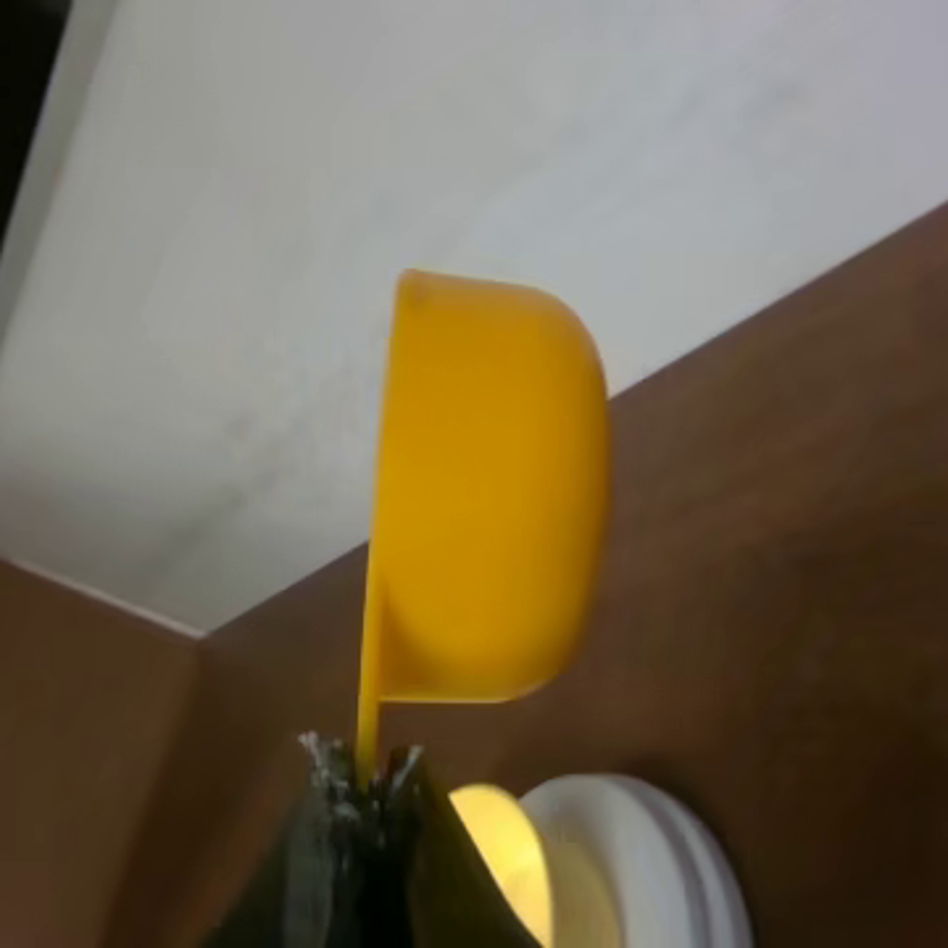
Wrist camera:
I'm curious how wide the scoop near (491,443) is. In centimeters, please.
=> 2.8 cm
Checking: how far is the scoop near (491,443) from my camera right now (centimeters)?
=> 10.0 cm
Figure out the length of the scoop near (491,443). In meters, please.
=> 0.055 m
